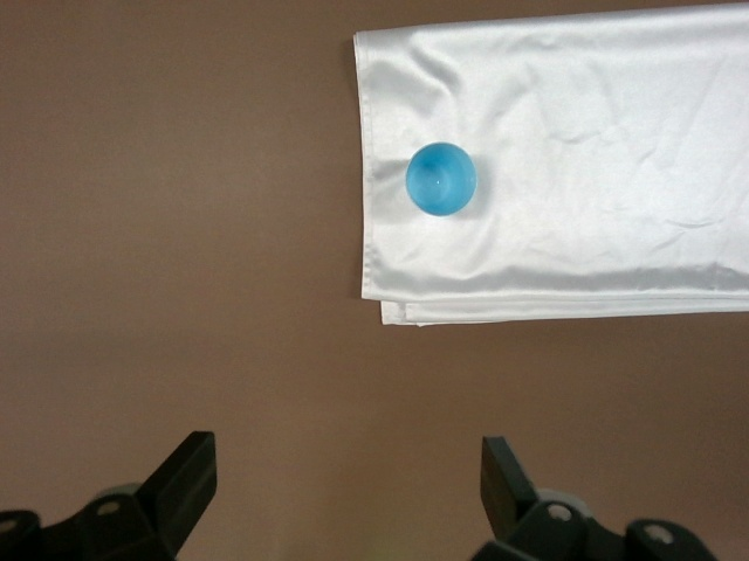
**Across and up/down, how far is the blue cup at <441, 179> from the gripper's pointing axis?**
Right by 7.5cm, up by 14.4cm

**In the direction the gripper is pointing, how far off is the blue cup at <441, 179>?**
Approx. 31.4cm

